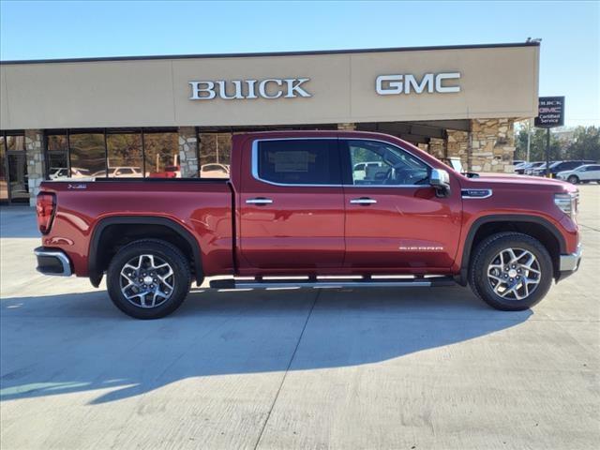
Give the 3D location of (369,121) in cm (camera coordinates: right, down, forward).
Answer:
(234, -347, 1794)

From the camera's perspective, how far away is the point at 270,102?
18.0 meters

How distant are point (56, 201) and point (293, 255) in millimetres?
2535

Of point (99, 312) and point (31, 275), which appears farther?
point (31, 275)

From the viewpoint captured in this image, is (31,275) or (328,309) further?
(31,275)

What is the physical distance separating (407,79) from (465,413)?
15.3 metres

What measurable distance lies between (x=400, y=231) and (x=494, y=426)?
2.53 meters

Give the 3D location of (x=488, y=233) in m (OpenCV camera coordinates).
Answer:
(2.07, 0.10, 5.86)

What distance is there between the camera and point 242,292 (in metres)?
6.84

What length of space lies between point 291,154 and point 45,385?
10.4ft

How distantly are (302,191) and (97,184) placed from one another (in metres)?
2.15

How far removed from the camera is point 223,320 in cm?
563

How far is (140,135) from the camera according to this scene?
2067 cm

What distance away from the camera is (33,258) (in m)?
9.62

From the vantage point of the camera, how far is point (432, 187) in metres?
5.54

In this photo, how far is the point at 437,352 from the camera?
14.9 feet

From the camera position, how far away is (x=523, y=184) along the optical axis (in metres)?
5.59

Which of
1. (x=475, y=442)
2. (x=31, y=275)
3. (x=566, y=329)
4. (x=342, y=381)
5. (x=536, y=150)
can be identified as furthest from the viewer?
(x=536, y=150)

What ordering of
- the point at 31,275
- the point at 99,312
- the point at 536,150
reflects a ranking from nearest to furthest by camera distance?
1. the point at 99,312
2. the point at 31,275
3. the point at 536,150

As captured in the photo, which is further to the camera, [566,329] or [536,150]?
[536,150]

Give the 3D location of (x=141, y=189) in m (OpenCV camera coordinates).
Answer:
(-1.65, -0.37, 5.57)

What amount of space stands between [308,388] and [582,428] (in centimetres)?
178

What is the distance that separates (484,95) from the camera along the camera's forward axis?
1730 cm
